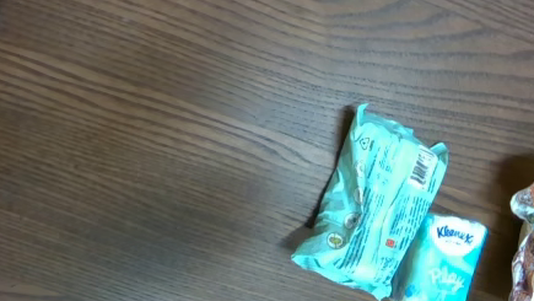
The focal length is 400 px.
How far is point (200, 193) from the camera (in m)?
0.29
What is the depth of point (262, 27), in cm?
28.0
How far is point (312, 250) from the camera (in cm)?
27.3
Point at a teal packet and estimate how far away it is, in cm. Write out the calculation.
Location: (384, 182)
Edge pixels: (338, 283), (407, 128)
Apparent size = sqrt((407 - 338)^2 + (283 - 128)^2) = 170 px
Physical size ≈ 12.0 cm
Depth = focal length * physical size / apparent size = 400 * 12.0 / 170 = 28.2 cm
